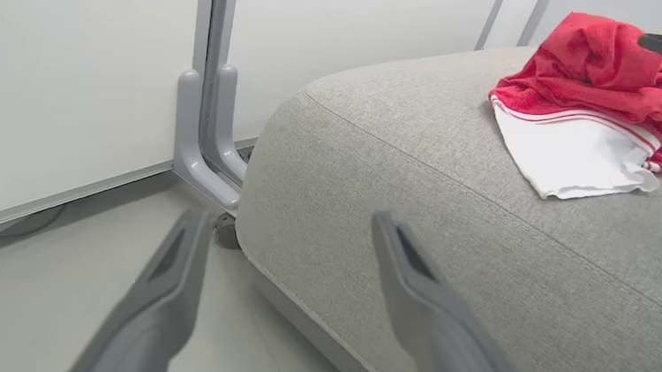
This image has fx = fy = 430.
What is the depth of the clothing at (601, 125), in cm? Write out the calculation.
Actual span: about 17.3 cm
Edges: (538, 50), (654, 189)
Span in pixels = sqrt((654 - 538)^2 + (189 - 50)^2) = 181 px
Depth = focal length * actual span / span in pixels = 430 * 17.3 / 181 = 41.1 cm
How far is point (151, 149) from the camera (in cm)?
70.8
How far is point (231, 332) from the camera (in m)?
0.59
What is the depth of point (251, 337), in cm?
59.0
